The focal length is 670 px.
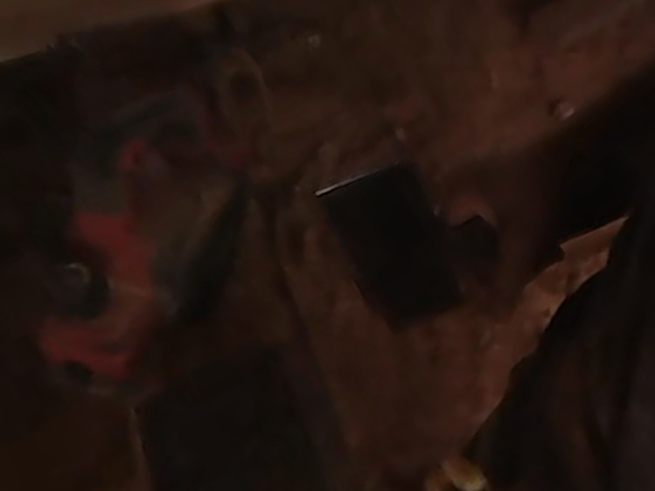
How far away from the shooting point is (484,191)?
1.459ft

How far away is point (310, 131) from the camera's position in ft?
5.41

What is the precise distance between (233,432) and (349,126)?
1301 mm

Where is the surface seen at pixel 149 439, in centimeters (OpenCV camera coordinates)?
(-12.2, 13.5, 48.0)

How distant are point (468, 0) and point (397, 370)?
49.45 inches

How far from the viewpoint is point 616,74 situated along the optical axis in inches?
65.84

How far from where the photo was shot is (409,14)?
200.2 centimetres

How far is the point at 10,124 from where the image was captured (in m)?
1.52

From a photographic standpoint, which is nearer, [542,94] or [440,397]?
[440,397]

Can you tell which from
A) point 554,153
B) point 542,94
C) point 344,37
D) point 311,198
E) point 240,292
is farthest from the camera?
point 344,37

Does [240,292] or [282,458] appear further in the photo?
[240,292]

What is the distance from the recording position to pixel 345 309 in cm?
138.1

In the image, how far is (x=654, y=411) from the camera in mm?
273

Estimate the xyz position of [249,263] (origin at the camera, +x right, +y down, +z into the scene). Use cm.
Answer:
(-6.8, 1.6, 60.9)

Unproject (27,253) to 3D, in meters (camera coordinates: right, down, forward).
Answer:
(-0.589, 0.017, 1.395)

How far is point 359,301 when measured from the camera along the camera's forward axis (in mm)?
1386

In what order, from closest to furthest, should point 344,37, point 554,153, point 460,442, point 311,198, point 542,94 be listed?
point 554,153
point 460,442
point 311,198
point 542,94
point 344,37

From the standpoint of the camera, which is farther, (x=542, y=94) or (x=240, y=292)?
(x=542, y=94)

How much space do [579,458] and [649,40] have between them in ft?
5.46

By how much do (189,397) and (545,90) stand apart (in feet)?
4.63

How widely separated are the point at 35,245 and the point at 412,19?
122.2 centimetres

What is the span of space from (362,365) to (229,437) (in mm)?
871

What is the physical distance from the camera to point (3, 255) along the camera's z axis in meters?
1.37
